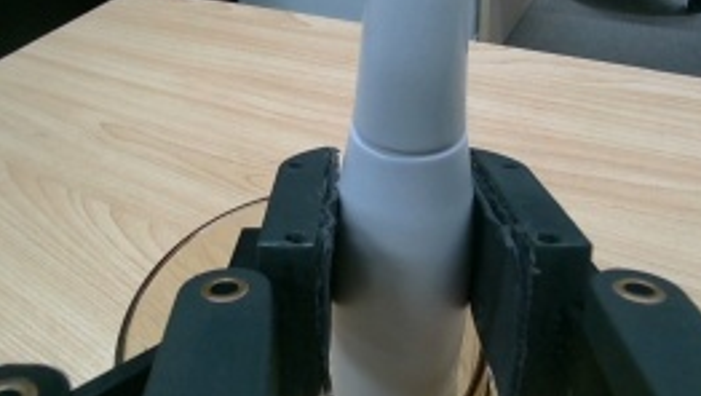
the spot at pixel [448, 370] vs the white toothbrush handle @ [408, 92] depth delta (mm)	21
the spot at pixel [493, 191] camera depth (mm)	93
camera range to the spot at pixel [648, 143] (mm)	307
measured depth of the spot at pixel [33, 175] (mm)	338
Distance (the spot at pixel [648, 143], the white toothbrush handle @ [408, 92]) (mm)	273
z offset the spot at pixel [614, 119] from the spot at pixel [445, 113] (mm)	243
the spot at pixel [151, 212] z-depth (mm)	304
